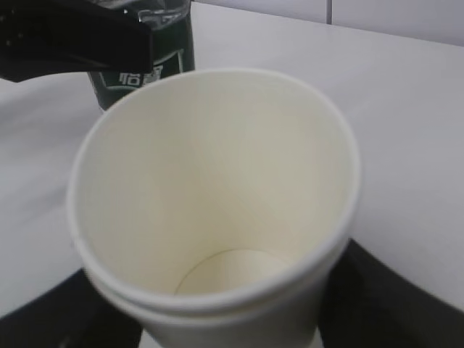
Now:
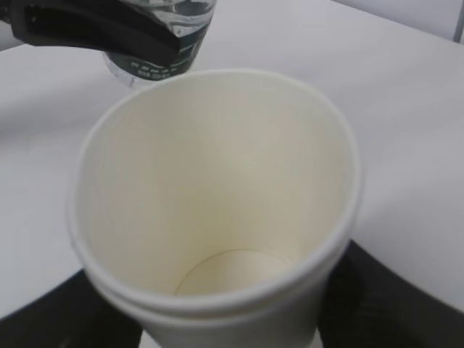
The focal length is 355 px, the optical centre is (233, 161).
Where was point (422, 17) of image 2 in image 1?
[302, 11]
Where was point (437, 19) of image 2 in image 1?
[313, 10]
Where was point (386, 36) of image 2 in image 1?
[278, 29]
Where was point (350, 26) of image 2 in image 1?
[249, 26]
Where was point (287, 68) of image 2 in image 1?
[199, 60]
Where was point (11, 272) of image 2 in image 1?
out of view
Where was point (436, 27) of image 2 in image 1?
[313, 17]
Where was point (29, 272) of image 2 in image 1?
out of view
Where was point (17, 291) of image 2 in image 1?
out of view
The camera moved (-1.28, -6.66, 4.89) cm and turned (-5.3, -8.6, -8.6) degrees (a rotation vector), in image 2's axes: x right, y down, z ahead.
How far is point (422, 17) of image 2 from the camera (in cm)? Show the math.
Match in image 1: (302, 11)
Lens distortion: small
With the camera's turn undone = (302, 11) rotated by (5.3, 8.6, 8.6) degrees = (391, -20)
Disparity in y = -20 - 17 = -37 px
Pixels from centre = -20 - 161 = -181 px
Depth = (focal length * move down - pixels from centre * move ahead) / disparity = (355 * (-6.66) - (-181) * 4.89) / (-37) = (-2364.3 - (-885.09)) / (-37) = -1479.21 / (-37) = 40.0 cm
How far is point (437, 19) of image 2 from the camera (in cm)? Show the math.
Match in image 1: (313, 10)
Lens distortion: small
With the camera's turn undone = (313, 10) rotated by (5.3, 8.6, 8.6) degrees = (403, -20)
Disparity in y = -20 - 19 = -39 px
Pixels from centre = -20 - 161 = -181 px
Depth = (focal length * move down - pixels from centre * move ahead) / disparity = (355 * (-6.66) - (-181) * 4.89) / (-39) = (-2364.3 - (-885.09)) / (-39) = -1479.21 / (-39) = 37.9 cm
